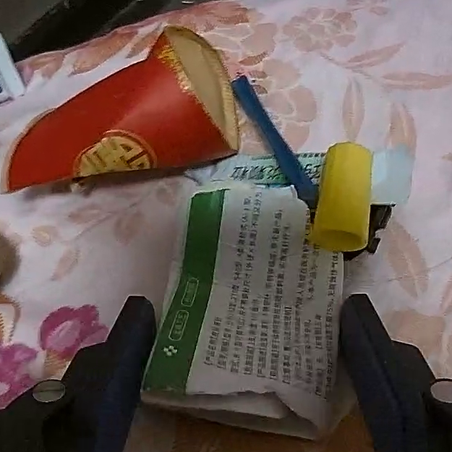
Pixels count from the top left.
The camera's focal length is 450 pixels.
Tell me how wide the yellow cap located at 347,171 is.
About 1.5 cm.
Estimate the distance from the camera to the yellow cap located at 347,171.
About 12.4 cm.
